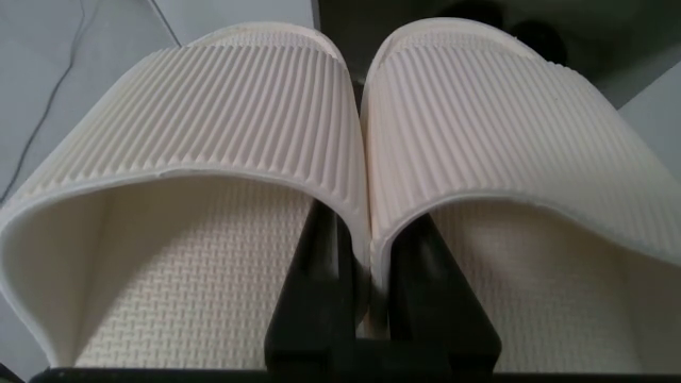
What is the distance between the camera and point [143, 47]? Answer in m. 1.094 metres.
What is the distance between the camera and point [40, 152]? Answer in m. 0.998 metres.
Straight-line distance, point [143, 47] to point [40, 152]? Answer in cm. 42.8 centimetres.
